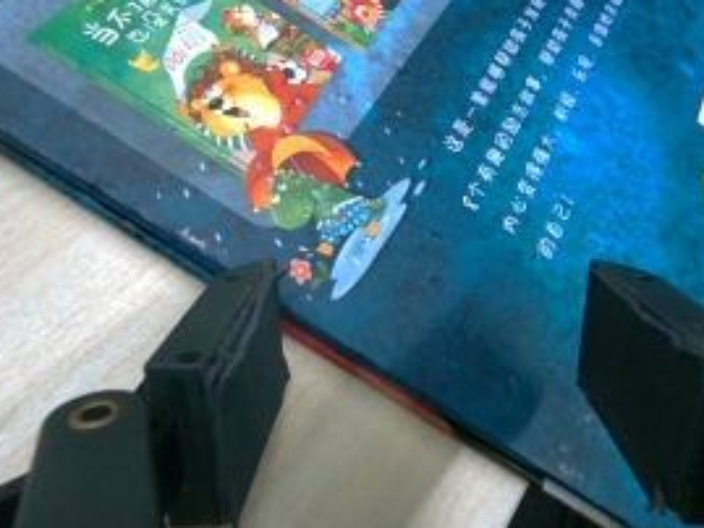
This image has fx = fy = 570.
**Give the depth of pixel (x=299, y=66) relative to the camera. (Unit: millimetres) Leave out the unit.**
127

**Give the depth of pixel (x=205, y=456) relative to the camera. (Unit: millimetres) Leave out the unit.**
67

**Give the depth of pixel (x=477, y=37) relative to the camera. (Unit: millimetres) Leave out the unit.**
152

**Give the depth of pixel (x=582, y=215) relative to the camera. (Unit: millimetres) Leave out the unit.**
131

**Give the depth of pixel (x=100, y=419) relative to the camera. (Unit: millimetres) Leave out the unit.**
62

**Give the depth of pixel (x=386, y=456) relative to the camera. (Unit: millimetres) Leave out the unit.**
115

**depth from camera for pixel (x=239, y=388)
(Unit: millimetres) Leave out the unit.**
73

